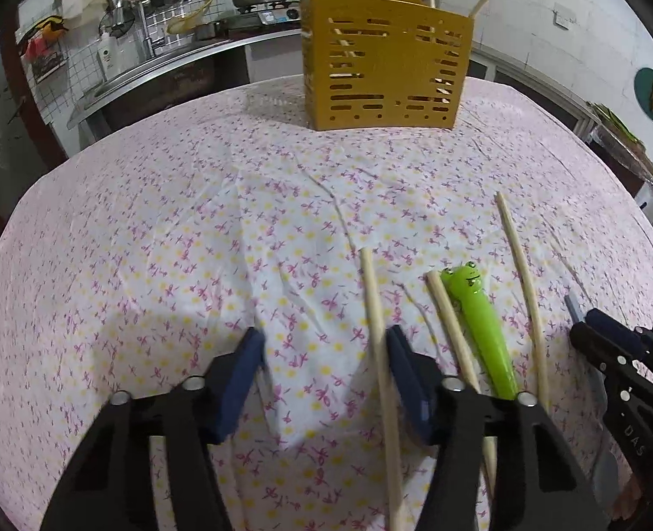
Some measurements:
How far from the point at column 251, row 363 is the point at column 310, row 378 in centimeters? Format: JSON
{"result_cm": 2.8}
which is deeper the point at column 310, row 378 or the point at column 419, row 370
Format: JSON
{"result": "point at column 310, row 378"}
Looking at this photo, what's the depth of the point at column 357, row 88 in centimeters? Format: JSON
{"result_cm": 19.5}
